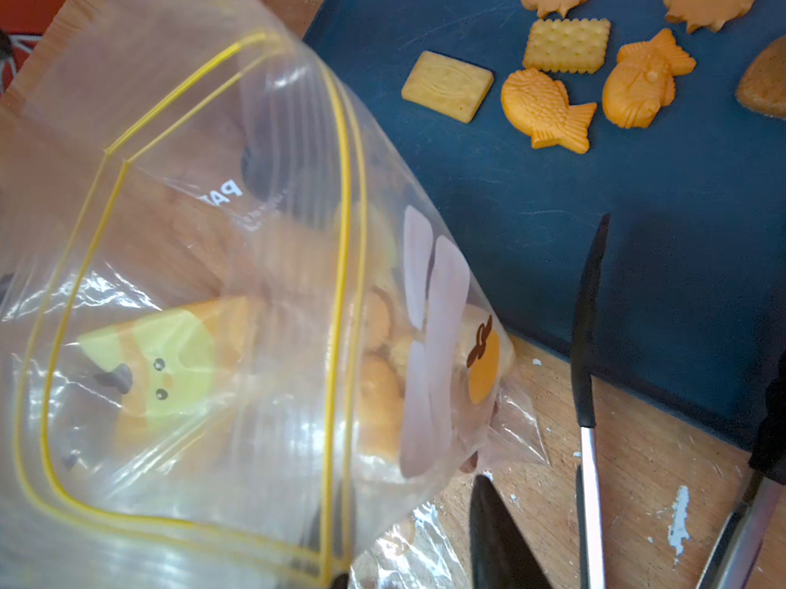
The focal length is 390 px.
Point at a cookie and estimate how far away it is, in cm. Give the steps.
Position in the image: (568, 45)
Opposite edges: (527, 43), (607, 47)
Apparent size = √((607 - 527)² + (47 - 43)²) = 80 px
Physical size ≈ 4.8 cm
Distance from the camera = focal length × physical size / apparent size = 390 × 4.8 / 80 = 23.4 cm
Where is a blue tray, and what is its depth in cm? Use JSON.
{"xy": [683, 310], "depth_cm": 20.4}
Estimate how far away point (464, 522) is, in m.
0.214
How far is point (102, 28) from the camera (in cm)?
42.2
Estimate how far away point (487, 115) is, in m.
0.261
